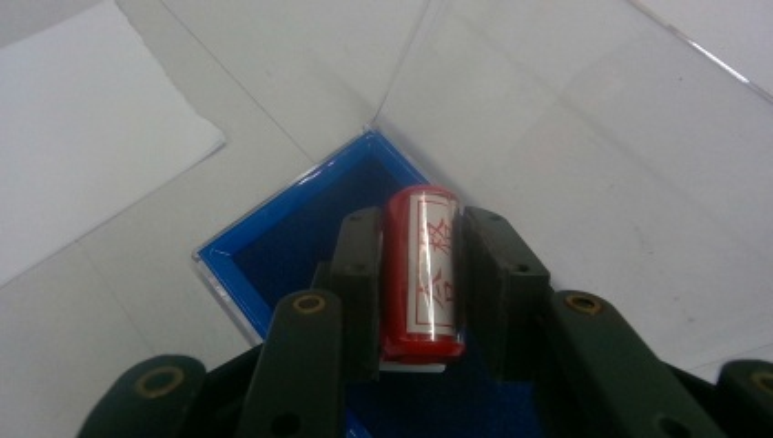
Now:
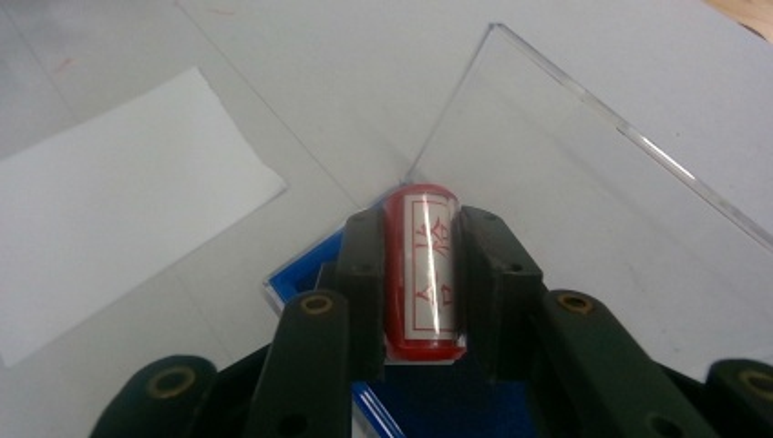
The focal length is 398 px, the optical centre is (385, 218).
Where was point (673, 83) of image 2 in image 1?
[675, 20]
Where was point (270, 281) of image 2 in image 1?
[200, 253]
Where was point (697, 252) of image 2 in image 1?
[708, 208]
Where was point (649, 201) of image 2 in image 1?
[654, 151]
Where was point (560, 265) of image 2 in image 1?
[554, 225]
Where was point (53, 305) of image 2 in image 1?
out of view
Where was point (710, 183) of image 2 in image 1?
[719, 130]
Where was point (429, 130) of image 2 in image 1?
[398, 73]
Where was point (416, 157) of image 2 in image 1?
[383, 104]
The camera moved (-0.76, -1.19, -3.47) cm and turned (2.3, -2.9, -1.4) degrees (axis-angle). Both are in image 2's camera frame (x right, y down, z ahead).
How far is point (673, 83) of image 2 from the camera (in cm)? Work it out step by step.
Same point in image 1: (675, 20)
Lens distortion: small
With the camera's turn undone = (675, 20) rotated by (-2.3, 2.9, 1.4) degrees = (706, 40)
Parallax in y = 40 − 83 = -43 px
Pixels from centre = 40 − 218 = -178 px
Depth = (focal length × move down − pixels from centre × move ahead) ÷ parallax = (398 × (-1.19) − (-178) × (-3.47)) ÷ (-43) = (-473.62 − 617.66) ÷ (-43) = -1091.28 ÷ (-43) = 25.4 cm
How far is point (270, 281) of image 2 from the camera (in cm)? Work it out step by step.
Same point in image 1: (200, 253)
Lens distortion: small
With the camera's turn undone = (200, 253) rotated by (-2.3, 2.9, 1.4) degrees = (222, 264)
Parallax in x = 222 − 270 = -48 px
Pixels from centre = 222 − 385 = -163 px
Depth = (focal length × move right − pixels from centre × move ahead) ÷ parallax = (398 × (-0.76) − (-163) × (-3.47)) ÷ (-48) = (-302.48 − 565.61) ÷ (-48) = -868.09 ÷ (-48) = 18.1 cm
